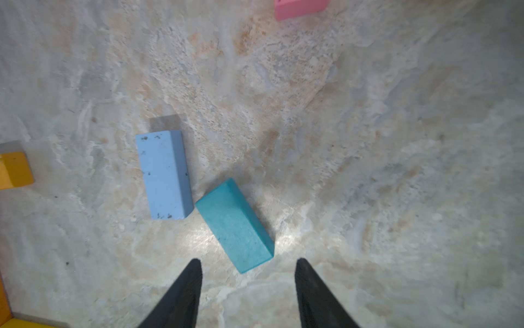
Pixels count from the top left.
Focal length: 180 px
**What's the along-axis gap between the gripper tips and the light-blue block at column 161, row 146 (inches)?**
Around 2.2 in.

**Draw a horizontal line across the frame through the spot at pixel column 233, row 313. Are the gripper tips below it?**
No.

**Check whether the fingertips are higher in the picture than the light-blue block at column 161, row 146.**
No.

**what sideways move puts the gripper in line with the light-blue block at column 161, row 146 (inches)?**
2.5 in to the left.

